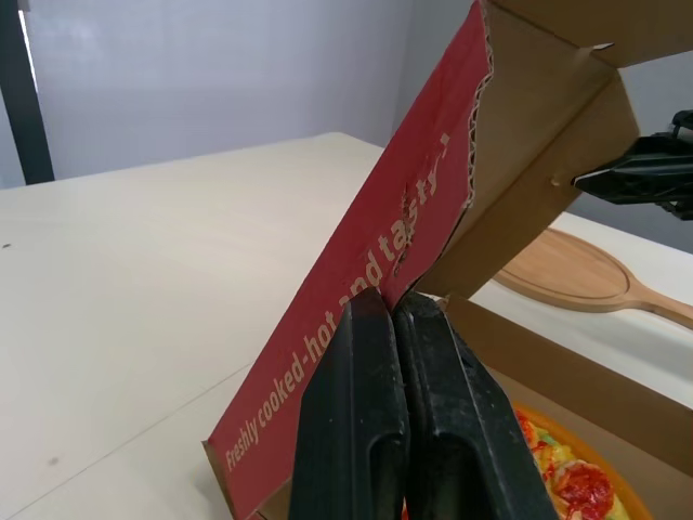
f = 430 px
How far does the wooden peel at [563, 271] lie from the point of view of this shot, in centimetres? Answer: ~47.9 cm
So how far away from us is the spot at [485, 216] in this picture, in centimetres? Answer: ~27.3 cm
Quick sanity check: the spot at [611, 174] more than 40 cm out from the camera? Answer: nope
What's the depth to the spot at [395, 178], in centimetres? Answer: ~10.3 cm
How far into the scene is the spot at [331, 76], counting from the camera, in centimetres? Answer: ~87.1 cm
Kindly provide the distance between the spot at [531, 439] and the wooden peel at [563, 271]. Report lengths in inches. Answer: ~11.0 in
